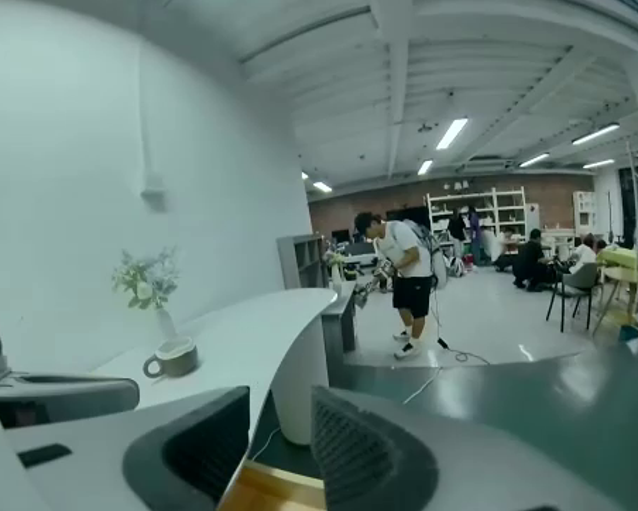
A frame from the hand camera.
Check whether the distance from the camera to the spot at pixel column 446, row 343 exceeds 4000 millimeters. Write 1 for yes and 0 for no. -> 0
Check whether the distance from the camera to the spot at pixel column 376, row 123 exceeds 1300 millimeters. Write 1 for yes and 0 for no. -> 1
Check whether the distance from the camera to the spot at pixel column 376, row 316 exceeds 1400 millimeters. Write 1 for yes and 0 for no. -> 1
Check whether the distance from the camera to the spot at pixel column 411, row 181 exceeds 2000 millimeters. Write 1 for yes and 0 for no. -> 1
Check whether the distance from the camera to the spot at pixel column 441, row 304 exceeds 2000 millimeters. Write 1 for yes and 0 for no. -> 1
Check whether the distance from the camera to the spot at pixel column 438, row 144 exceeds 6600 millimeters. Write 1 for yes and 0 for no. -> 0
